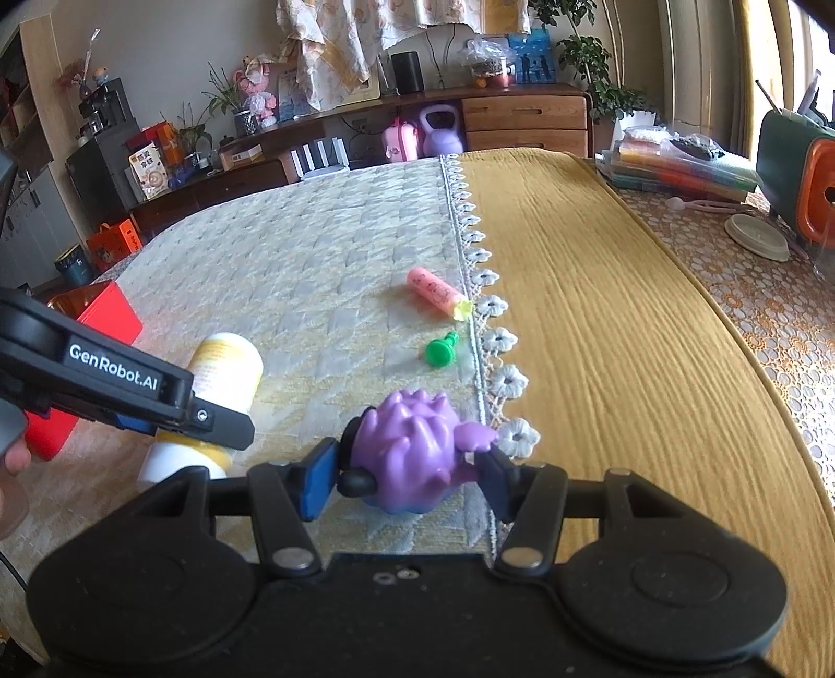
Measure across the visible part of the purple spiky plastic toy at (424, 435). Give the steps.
True size: about 4.6 cm
Endpoints: (392, 512), (443, 393)
Size in pixels = sqrt((443 - 392)^2 + (512 - 393)^2) = 129 px
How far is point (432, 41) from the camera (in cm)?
137.2
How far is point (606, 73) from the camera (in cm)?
115.5
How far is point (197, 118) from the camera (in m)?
1.72
